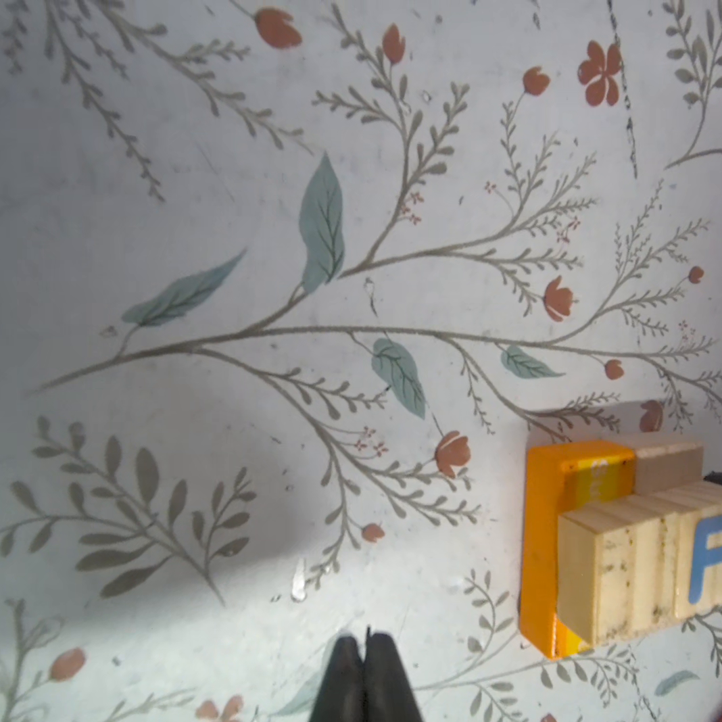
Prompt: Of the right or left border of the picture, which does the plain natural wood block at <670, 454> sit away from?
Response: left

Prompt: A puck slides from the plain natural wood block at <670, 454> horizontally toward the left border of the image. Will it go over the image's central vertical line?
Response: yes

